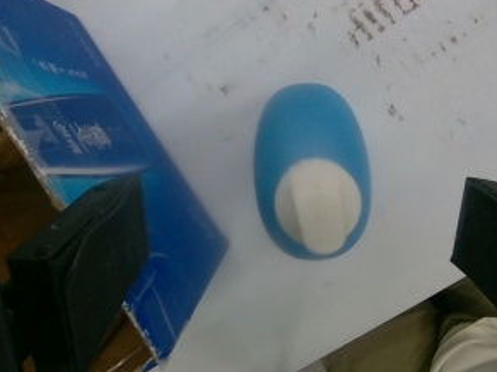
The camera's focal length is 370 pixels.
Input: between the white cap and the box which is further from camera
Output: box
Input: Estimate the white cap's real width, not how big it looks in the image. (Unit: mm) Digits only.
Output: 32
Input: How far is the white cap at [316, 191] from the box at [43, 91] (mm)? Digits only.
Output: 166
